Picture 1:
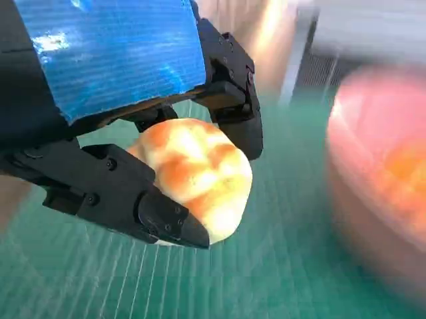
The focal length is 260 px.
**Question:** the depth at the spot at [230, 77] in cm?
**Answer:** 11.0 centimeters.

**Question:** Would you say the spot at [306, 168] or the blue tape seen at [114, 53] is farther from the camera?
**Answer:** The spot at [306, 168].

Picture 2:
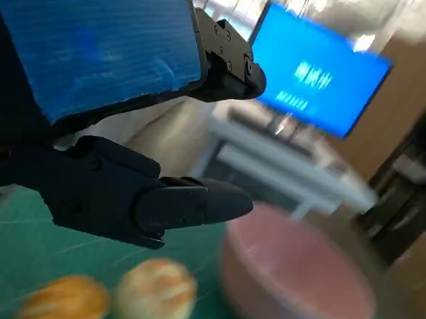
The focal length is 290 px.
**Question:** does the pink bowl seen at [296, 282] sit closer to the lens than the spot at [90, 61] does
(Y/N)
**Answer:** N.

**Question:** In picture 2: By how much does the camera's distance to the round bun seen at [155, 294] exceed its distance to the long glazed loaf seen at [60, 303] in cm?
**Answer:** 5.9 centimeters.

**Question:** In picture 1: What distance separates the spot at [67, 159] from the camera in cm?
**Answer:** 7.0 centimeters.

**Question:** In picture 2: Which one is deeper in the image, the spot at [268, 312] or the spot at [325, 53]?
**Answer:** The spot at [325, 53].

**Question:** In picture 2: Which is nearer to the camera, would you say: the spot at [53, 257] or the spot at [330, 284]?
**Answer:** The spot at [53, 257].

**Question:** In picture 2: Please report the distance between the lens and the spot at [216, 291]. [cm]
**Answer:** 37.2 centimeters.

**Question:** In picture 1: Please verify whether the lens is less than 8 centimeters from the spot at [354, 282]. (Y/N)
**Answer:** N.

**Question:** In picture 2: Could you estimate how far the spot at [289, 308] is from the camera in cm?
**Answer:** 27.2 centimeters.

